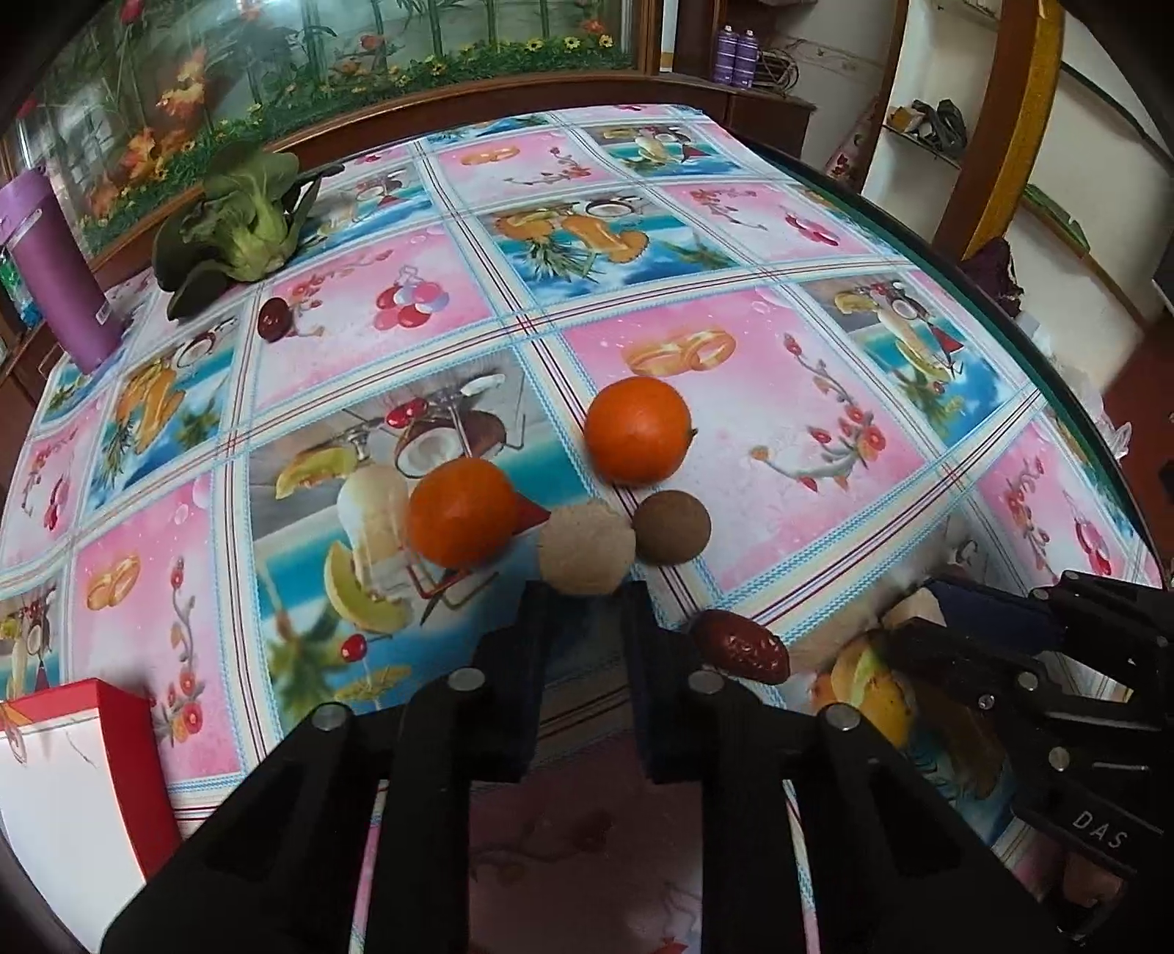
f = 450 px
Operator: teleop here, will the large orange seen at [637, 428] fit between the pads at 5cm open?
Robot: yep
Operator: What would you say the width of the small orange seen at [462, 511] is? Roughly is fine.
Robot: 3cm
Operator: How far do you reckon the small orange seen at [462, 511] is from the large orange seen at [637, 428]? Roughly is fine.
Robot: 5cm
